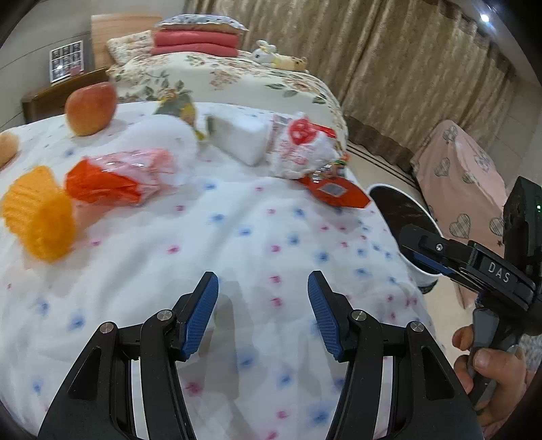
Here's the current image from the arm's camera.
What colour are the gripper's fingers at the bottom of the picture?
Black
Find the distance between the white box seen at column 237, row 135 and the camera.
0.209 m
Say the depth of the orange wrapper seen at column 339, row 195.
0.200 m
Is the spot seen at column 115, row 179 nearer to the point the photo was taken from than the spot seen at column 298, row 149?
yes
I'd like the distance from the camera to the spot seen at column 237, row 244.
0.157 m
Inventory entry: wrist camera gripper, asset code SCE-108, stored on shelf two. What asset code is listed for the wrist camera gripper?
SCE-108
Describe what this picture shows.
A black gripper reaches toward a white table scattered with colourful crumpled objects, a white box-like item and a rounded reddish object, with a floral-covered piece of furniture and curtains behind.
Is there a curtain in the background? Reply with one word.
Yes
